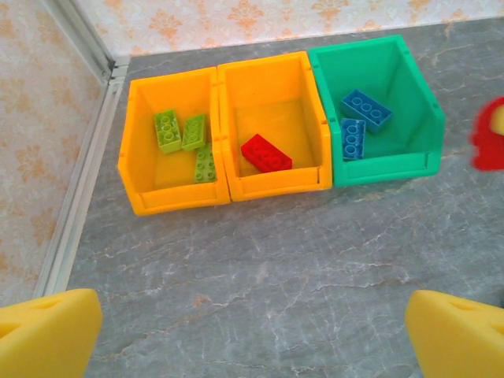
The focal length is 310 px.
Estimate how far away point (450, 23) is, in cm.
50.4
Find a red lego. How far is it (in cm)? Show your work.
Position in the image: (263, 155)
Endpoints: (257, 169), (274, 146)
Size in the image = √((274 − 257)² + (169 − 146)²) = 29 px
True size ≈ 3.8 cm
Depth = focal length × true size / size in the image = 310 × 3.8 / 29 = 40.6 cm
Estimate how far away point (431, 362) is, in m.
0.083
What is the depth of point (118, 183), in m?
0.442
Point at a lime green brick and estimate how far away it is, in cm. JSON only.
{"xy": [194, 130], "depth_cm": 43.8}
